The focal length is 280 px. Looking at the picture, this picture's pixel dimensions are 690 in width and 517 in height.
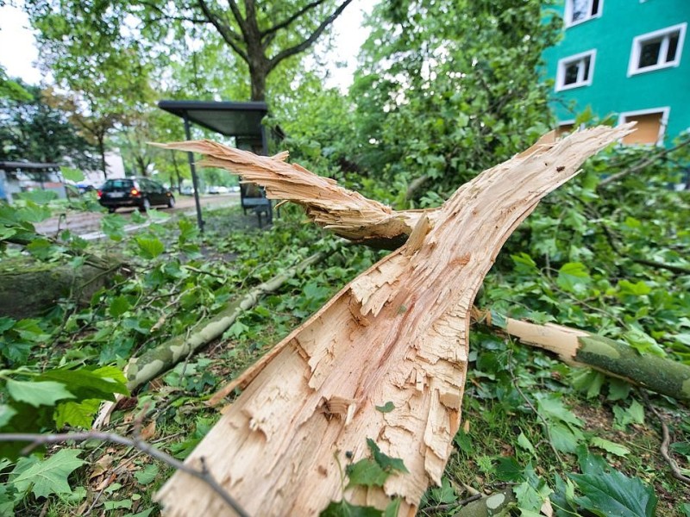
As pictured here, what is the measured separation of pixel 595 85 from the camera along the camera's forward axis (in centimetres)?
1379

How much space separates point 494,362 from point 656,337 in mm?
1365

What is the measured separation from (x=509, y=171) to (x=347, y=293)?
152 centimetres

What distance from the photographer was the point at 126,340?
1913 mm

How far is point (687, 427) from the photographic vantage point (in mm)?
1469

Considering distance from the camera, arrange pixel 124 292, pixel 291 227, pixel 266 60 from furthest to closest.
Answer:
pixel 266 60 > pixel 291 227 > pixel 124 292

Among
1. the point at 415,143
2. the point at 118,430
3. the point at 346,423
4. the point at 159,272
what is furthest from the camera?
the point at 415,143

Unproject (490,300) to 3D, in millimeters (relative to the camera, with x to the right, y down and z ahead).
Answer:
(1138, 327, 2229)

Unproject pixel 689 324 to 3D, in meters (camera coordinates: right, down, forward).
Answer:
(2.52, 0.48, 2.08)

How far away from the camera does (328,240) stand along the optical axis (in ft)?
10.8

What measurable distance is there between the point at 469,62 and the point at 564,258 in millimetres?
4190

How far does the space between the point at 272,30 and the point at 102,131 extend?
21803mm

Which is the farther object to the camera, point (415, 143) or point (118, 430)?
point (415, 143)

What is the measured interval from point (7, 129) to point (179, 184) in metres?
15.1

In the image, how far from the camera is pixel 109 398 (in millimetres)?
771

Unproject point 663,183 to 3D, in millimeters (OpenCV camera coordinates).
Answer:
(5091, -1205, 4547)

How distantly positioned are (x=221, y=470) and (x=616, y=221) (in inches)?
220

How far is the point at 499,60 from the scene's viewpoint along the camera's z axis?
165 inches

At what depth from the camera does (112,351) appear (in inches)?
71.6

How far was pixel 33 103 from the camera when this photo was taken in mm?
24062

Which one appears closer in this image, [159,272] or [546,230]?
[159,272]

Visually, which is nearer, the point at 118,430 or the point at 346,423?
the point at 346,423

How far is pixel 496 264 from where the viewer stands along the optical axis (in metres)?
3.08
